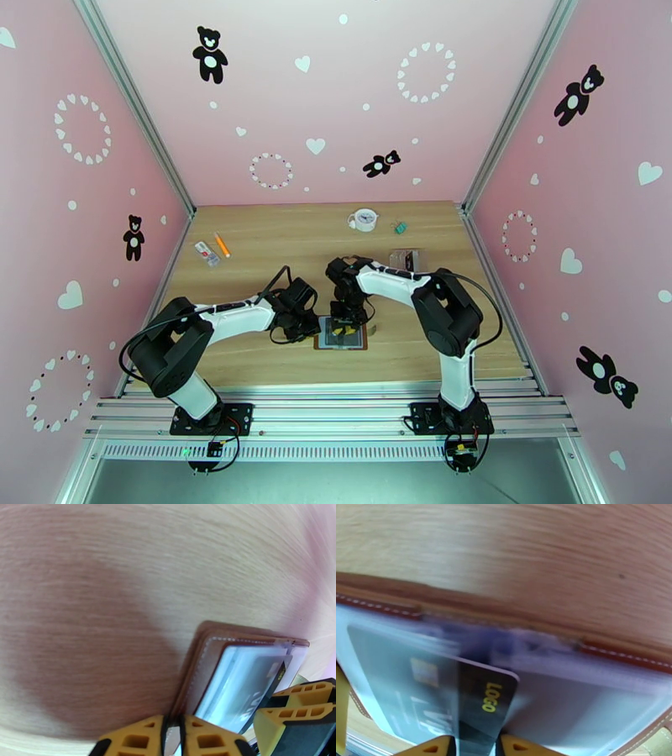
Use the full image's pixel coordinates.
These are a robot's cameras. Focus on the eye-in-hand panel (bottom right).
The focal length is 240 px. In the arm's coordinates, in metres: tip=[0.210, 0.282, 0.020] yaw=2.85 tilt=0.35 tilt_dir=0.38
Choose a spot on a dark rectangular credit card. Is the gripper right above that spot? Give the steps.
Dark rectangular credit card: at (487, 697)
Going straight down, the gripper lands at: (478, 739)
Error right in the picture: about 0.002 m
Error up in the picture: about 0.030 m
Picture right, in the arm's axes = (cos(yaw), sin(yaw)) = (cos(2.85), sin(2.85)) = (-0.958, 0.287)
Picture up, in the arm's axes = (-sin(yaw), cos(yaw)) = (-0.287, -0.958)
Move = error right * picture right + error up * picture up = 0.002 * (-0.958, 0.287) + 0.030 * (-0.287, -0.958) = (-0.011, -0.028) m
Goal = tip + move = (0.210, 0.282) + (-0.011, -0.028) = (0.199, 0.254) m
Length of the move = sqrt((-0.011)^2 + (-0.028)^2) = 0.030 m
Lined up (within 0.02 m)? 0.030 >= 0.02, so no
